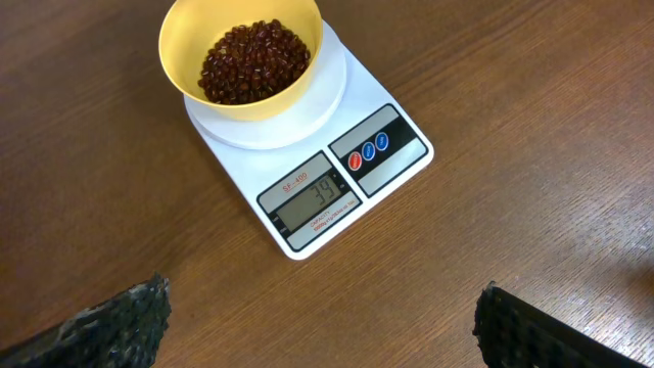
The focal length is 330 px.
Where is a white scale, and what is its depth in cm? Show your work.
Position in the image: (317, 162)
Endpoints: (236, 185), (376, 80)
Span in the image = √((376 - 236)² + (185 - 80)²) = 175 px
Actual span ≈ 15.2 cm
Depth = focal length × actual span / span in the image = 330 × 15.2 / 175 = 28.7 cm
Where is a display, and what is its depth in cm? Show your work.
Position in the image: (321, 192)
Endpoints: (283, 221), (334, 183)
Span in the image = √((334 - 283)² + (221 - 183)²) = 64 px
Actual span ≈ 5.1 cm
Depth = focal length × actual span / span in the image = 330 × 5.1 / 64 = 26.3 cm
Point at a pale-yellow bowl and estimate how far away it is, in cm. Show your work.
Position in the image: (198, 20)
Endpoints: (160, 60), (316, 60)
Span in the image = 316 - 160 = 156 px
Actual span ≈ 11.6 cm
Depth = focal length × actual span / span in the image = 330 × 11.6 / 156 = 24.5 cm
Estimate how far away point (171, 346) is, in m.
0.258
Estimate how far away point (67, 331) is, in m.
0.064
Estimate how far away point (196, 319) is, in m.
0.263
